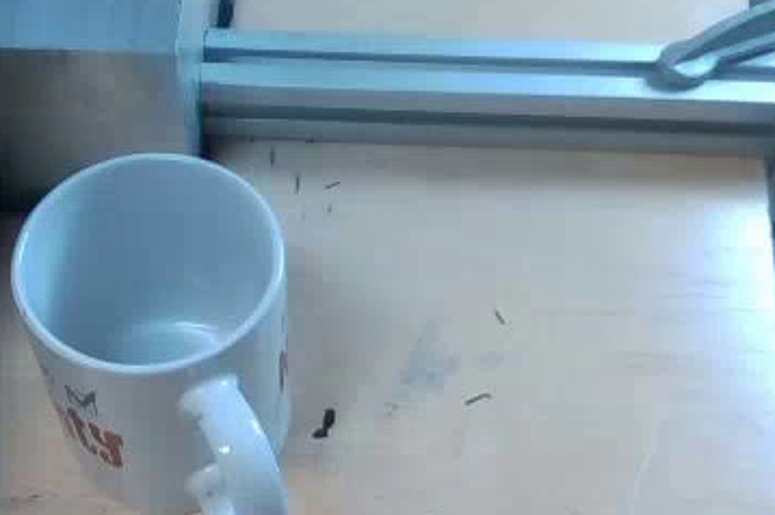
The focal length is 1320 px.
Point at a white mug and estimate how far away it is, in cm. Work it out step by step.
Pixel: (150, 262)
Edges: (146, 154), (155, 511)
Size in the image = √((155 - 146)² + (511 - 154)²) = 357 px
Real size ≈ 11.9 cm
Distance from the camera = focal length · real size / size in the image = 1320 · 11.9 / 357 = 44.0 cm
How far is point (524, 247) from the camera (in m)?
0.508
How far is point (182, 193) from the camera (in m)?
0.419
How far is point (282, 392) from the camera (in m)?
0.439
